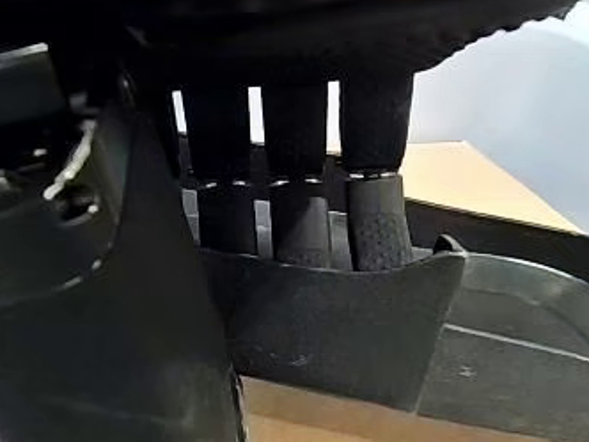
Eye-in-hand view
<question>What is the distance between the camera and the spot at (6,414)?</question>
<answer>Depth: 6.6 centimeters.</answer>
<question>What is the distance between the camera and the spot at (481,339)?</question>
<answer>Depth: 11.5 centimeters.</answer>
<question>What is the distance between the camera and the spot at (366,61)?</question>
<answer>Depth: 7.6 centimeters.</answer>
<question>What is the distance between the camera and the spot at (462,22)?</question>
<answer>Depth: 6.6 centimeters.</answer>
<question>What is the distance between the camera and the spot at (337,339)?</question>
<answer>Depth: 10.1 centimeters.</answer>
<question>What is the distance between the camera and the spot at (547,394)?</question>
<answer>Depth: 12.7 centimeters.</answer>
